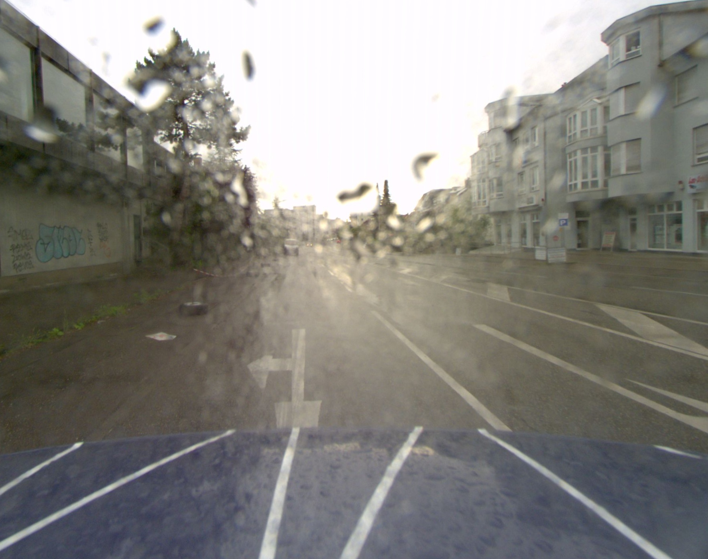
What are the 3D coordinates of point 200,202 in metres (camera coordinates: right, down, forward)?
(-9.08, -4.52, 19.81)

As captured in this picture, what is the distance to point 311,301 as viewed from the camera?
33.6ft

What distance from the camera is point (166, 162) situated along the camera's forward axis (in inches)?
789

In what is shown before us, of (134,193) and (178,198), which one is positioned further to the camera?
(178,198)

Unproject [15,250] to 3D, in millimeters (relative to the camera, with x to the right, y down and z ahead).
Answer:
(-9851, -789, 9065)

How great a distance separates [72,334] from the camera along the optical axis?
5878mm

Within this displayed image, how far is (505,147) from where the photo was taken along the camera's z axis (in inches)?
1202

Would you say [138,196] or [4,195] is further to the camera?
[138,196]

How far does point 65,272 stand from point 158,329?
26.2 feet

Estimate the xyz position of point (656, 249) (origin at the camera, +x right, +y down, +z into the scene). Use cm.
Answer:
(1560, -176, 2199)

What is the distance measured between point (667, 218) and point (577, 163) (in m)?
5.48

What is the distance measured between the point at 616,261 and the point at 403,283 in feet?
40.7

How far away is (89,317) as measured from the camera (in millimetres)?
7081

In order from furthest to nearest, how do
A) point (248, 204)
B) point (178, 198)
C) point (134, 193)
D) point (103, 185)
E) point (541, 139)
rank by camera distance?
point (248, 204) > point (541, 139) > point (178, 198) > point (134, 193) > point (103, 185)

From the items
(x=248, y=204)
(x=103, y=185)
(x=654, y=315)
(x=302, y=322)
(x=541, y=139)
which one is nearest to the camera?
(x=302, y=322)

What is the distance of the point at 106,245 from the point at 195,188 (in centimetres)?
702

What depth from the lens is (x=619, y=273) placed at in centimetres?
1547

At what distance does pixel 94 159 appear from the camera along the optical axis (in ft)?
35.3

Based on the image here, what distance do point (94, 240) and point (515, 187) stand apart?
1164 inches

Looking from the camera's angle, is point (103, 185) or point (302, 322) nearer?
point (302, 322)

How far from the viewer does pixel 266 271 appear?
65.1 feet

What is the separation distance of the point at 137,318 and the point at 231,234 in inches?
810

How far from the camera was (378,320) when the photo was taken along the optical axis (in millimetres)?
7879
